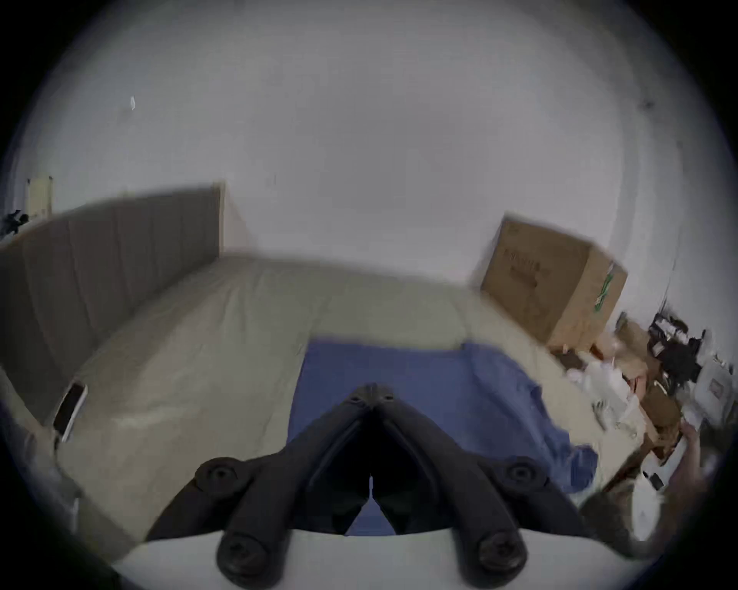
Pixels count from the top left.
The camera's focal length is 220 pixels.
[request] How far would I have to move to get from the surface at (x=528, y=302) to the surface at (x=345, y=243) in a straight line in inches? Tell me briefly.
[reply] Best guess: 37.2 inches.
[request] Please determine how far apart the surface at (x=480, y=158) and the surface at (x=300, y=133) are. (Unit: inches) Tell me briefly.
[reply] I get 35.8 inches.
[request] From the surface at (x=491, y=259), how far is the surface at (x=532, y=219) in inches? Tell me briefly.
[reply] Estimated: 15.1 inches.
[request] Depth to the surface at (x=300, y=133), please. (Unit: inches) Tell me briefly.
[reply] Roughly 32.2 inches from the viewpoint.
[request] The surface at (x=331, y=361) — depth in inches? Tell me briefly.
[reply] The surface at (x=331, y=361) sits about 19.4 inches away.
